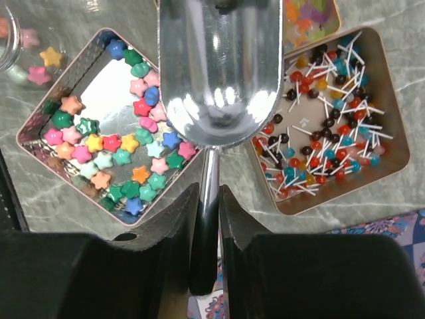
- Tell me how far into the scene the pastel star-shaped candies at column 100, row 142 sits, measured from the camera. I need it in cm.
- The camera is 33.2 cm from the pastel star-shaped candies at column 100, row 142.
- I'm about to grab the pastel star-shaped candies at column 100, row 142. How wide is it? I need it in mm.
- Maybe 22 mm.
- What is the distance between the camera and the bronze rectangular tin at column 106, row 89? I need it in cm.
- I'd say 33.5 cm.
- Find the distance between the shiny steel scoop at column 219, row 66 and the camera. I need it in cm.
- It's 12.1 cm away.
